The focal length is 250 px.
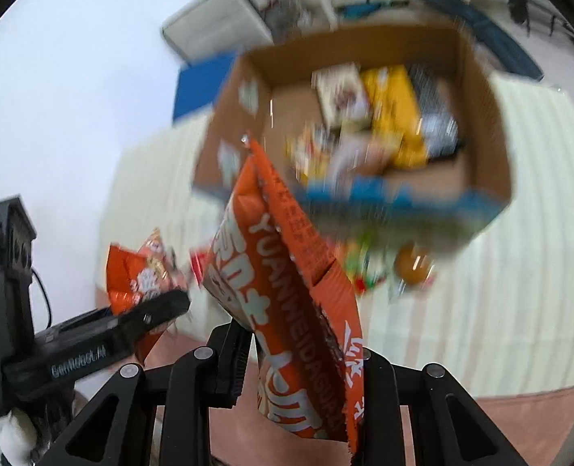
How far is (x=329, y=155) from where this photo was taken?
0.291 meters

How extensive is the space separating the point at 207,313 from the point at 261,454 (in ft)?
0.893

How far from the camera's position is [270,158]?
387mm

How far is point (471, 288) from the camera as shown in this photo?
0.748ft

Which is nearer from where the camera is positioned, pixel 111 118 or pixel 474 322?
pixel 474 322

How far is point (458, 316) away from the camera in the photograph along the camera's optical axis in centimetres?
22.9

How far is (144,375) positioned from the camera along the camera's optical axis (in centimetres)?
6.2

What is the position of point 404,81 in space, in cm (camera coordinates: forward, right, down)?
(27.0, 16.3, -21.0)

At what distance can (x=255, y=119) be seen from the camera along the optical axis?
1.304 ft

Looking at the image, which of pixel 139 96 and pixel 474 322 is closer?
pixel 474 322

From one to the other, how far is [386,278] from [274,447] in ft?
1.042

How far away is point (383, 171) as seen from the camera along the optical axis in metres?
0.287

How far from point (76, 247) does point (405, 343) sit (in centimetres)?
87.6

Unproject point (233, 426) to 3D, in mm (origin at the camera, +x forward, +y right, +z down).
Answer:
(325, -89, 331)

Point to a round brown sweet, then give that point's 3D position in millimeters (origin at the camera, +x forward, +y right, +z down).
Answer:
[412,266], at (257, 143, 37)

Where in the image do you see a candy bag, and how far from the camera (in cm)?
(364, 258), 29.7 cm

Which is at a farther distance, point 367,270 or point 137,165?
point 137,165

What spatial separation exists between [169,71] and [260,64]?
78.4 cm

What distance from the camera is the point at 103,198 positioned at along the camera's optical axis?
66.4 centimetres
